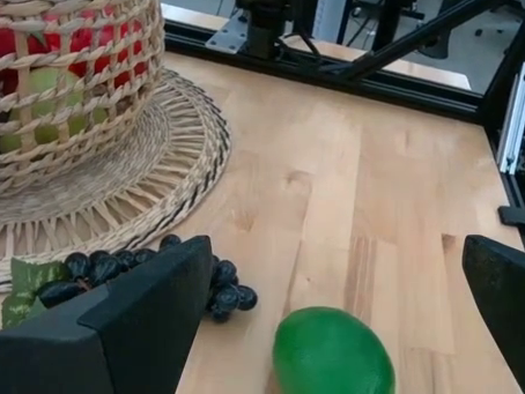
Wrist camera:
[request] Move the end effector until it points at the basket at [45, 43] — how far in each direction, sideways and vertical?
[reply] Left 16.9 cm and up 6.2 cm
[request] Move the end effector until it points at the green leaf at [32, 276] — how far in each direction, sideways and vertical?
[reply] Left 18.0 cm and down 7.6 cm
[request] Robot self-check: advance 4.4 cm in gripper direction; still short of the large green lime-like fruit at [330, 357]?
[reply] Yes
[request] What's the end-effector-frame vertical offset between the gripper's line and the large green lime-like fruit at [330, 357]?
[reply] Down 11.0 cm
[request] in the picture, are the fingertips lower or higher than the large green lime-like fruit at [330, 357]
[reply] Higher
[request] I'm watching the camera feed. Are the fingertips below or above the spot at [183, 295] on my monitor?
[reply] Above
